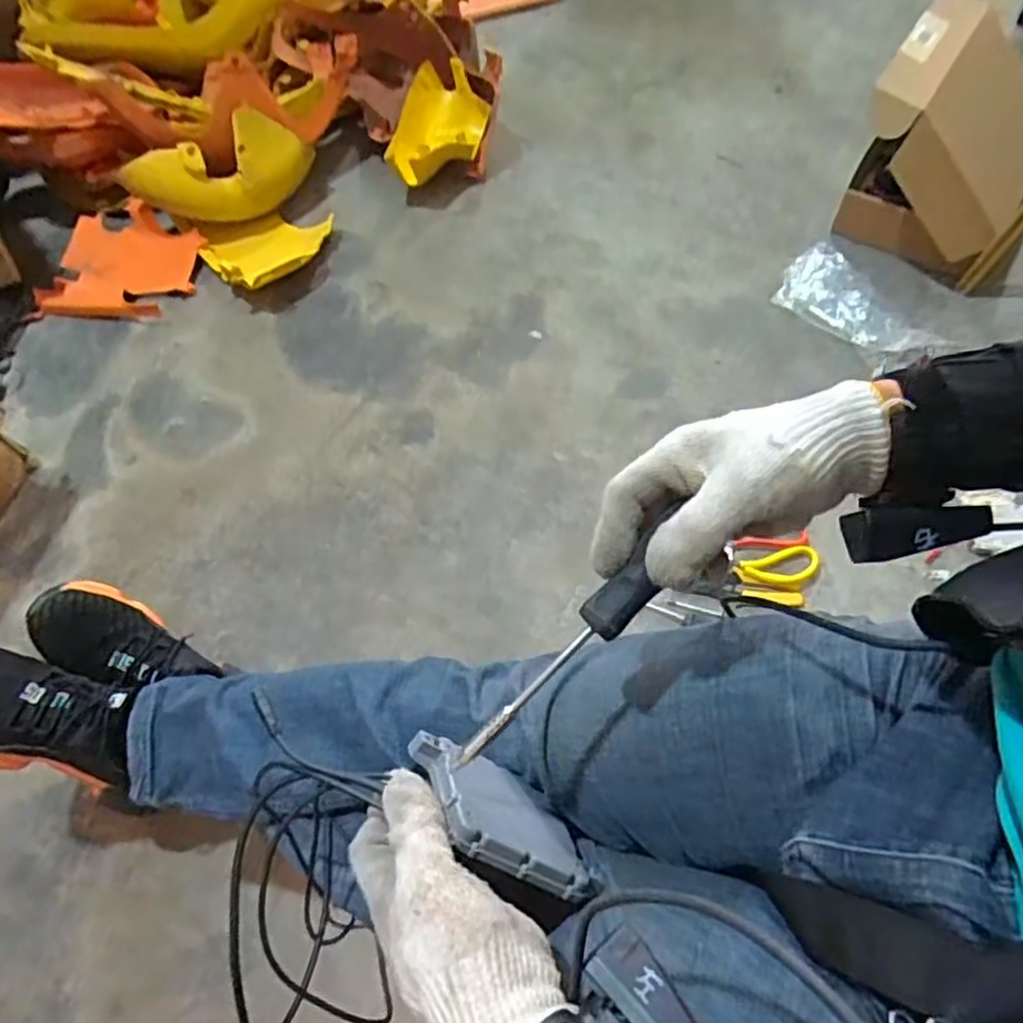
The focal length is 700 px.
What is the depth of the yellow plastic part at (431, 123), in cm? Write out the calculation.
Edges: (458, 58), (409, 187)
Real span ≈ 25.5 cm
Span in pixels = sqrt((458 - 409)^2 + (187 - 58)^2) = 138 px
Depth = focal length * real span / span in pixels = 700 * 25.5 / 138 = 129.3 cm
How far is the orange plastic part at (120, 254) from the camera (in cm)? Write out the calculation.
Edges: (34, 290), (194, 290)
Real span ≈ 27.7 cm
Span in pixels = 194 - 34 = 160 px
Depth = focal length * real span / span in pixels = 700 * 27.7 / 160 = 121.2 cm
